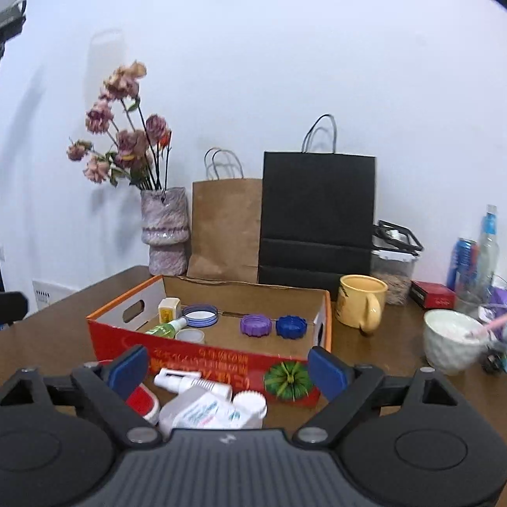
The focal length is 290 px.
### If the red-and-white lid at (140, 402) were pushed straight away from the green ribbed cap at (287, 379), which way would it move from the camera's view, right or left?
Left.

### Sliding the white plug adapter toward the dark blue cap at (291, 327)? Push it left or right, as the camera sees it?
Right.

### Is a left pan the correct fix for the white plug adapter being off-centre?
Yes.

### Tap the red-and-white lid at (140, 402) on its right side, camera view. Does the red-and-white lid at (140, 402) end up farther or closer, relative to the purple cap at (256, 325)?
Farther.

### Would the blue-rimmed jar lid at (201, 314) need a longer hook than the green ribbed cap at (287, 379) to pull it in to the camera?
Yes.

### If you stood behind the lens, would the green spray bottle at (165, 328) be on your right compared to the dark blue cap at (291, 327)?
No.

